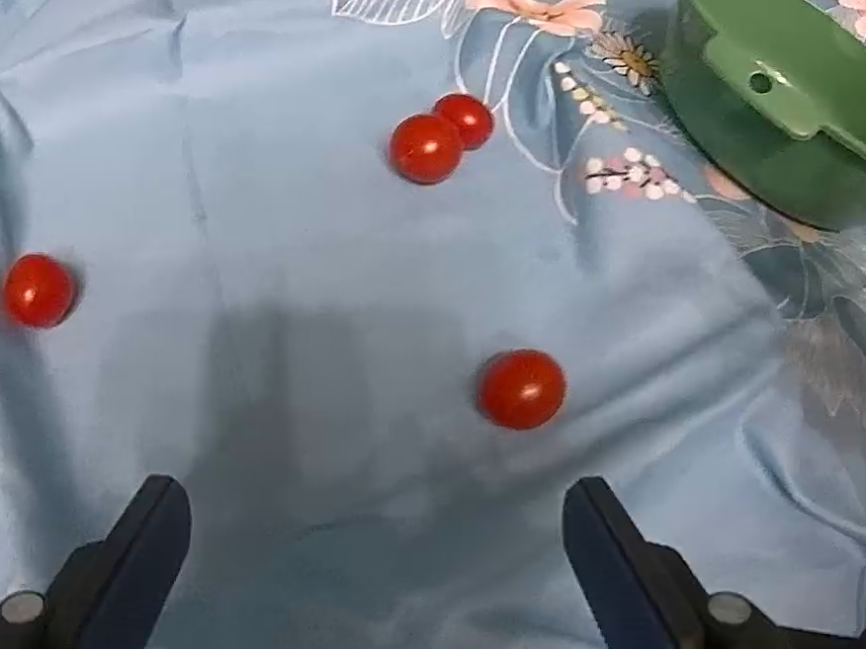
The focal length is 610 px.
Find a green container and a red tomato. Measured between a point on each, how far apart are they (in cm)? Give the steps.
Green container: at (774, 91), depth ≈ 22.4 cm
Red tomato: at (428, 148), depth ≈ 24.6 cm
Gap across the image ≈ 16.8 cm
Depth gap = 24.6 - 22.4 = 2.2 cm
Distance = sqrt(gap across the image^2 + depth gap^2) = sqrt(16.8^2 + 2.2^2) = 16.9 cm
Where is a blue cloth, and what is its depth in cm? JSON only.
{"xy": [136, 45], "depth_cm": 25.8}
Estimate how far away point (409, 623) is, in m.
0.154
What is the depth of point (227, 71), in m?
0.281
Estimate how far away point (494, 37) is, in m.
0.289
